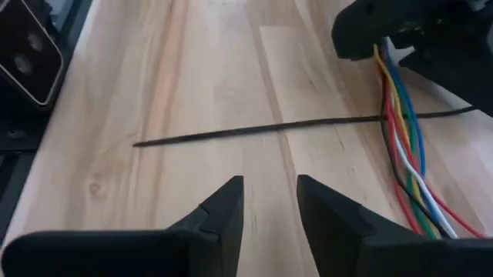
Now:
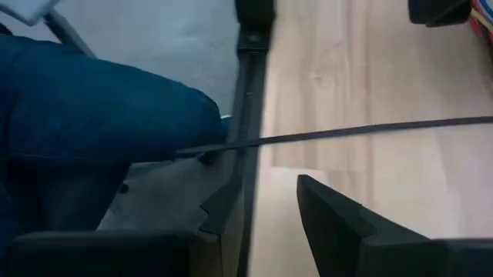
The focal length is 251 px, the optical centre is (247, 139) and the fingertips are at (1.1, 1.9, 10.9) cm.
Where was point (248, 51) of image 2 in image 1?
[7, 152]
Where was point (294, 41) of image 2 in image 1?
[75, 134]
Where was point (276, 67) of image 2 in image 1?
[42, 168]
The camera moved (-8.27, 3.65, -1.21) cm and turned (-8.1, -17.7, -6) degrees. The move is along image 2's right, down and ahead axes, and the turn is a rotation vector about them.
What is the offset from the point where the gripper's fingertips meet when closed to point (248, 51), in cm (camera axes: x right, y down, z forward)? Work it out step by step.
Match in image 1: (7, 152)
Lens distortion: small
Corrected for the turn = (7, 152) rotated by (8.1, 17.7, 6) degrees = (125, 100)
Disparity in x = 125 - 248 = -123 px
Pixels from centre = 125 - 247 = -122 px
Depth = (focal length * move right - pixels from centre * move ahead) / disparity = (251 * (-8.27) - (-122) * (-1.21)) / (-123) = (-2075.77 - 147.62) / (-123) = -2223.39 / (-123) = 18.1 cm
Right of the camera = (x - centre x) * depth / focal length = (248 - 247) * 18.1 / 251 = 0.1 cm
Down from the camera = (y - centre y) * depth / focal length = (51 - 139) * 18.1 / 251 = -6.3 cm
Offset = (right, down, depth) - fingertips = (0.1, -6.3, 18.1) - (1.1, 1.9, 10.9) = (-1.0, -8.2, 7.2) cm
Between the fingers? no
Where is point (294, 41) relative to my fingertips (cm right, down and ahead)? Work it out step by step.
Match in image 1: (75, 134)
Lens distortion: small
Corrected for the turn = (75, 134) rotated by (8.1, 17.7, 6) degrees = (173, 89)
Disparity in x = 173 - 294 = -121 px
Pixels from centre = 173 - 247 = -74 px
Depth = (focal length * move right - pixels from centre * move ahead) / disparity = (251 * (-8.27) - (-74) * (-1.21)) / (-121) = (-2075.77 - 89.54) / (-121) = -2165.31 / (-121) = 17.9 cm
Right of the camera = (x - centre x) * depth / focal length = (294 - 247) * 17.9 / 251 = 3.4 cm
Down from the camera = (y - centre y) * depth / focal length = (41 - 139) * 17.9 / 251 = -7.0 cm
Offset = (right, down, depth) - fingertips = (3.4, -7.0, 17.9) - (1.1, 1.9, 10.9) = (2.3, -8.9, 7.0) cm
Between the fingers? no
